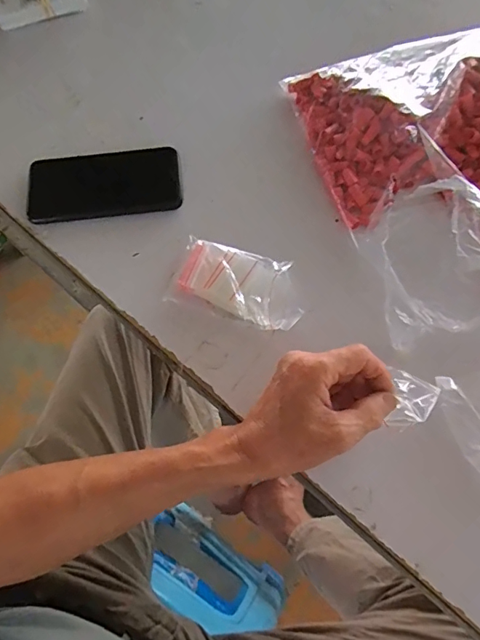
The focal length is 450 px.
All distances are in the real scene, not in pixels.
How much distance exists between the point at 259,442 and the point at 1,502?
18.8 centimetres

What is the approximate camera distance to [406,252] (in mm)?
454

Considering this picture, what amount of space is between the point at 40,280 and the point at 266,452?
119.1 centimetres

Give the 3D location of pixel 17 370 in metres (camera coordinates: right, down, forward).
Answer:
(-0.615, 0.140, 1.253)

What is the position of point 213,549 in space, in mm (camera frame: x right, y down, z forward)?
(-49, 427, 845)

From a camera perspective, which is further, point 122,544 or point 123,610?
point 122,544

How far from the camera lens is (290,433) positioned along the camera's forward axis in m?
0.324

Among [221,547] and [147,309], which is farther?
[221,547]

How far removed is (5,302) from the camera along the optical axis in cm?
130.3

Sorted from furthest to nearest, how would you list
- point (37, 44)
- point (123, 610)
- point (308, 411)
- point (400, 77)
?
point (37, 44) → point (400, 77) → point (123, 610) → point (308, 411)

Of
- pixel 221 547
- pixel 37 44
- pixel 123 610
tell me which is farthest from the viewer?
pixel 221 547

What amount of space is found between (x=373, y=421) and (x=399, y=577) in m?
0.412

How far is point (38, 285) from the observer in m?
1.324

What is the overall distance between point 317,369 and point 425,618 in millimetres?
409

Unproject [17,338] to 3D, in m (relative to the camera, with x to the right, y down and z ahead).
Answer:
(-0.621, 0.052, 1.264)

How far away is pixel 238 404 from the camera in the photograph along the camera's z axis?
40.5 centimetres

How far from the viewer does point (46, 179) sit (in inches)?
18.81

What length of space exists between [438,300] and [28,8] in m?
0.621

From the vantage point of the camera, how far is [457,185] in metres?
0.364

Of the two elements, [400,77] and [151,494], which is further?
[400,77]

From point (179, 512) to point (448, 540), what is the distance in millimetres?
592

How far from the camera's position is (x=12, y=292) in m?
1.320

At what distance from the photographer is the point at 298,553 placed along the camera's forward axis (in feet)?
2.492
